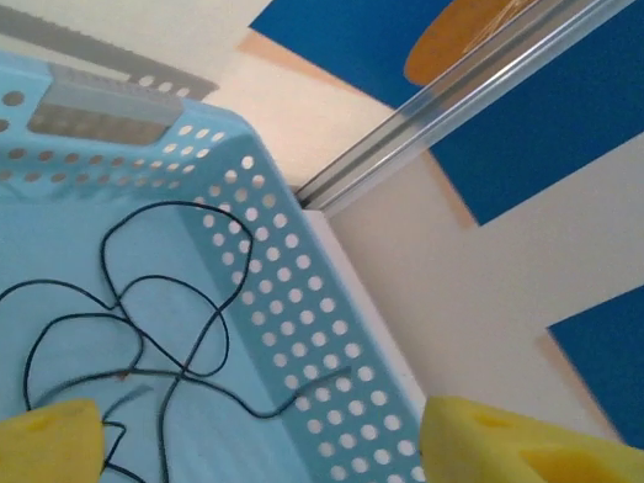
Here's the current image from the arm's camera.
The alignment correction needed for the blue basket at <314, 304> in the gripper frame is 3cm to the right and 9cm down.
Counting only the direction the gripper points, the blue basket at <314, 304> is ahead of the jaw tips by 18cm.
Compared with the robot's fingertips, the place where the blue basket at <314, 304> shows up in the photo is higher.
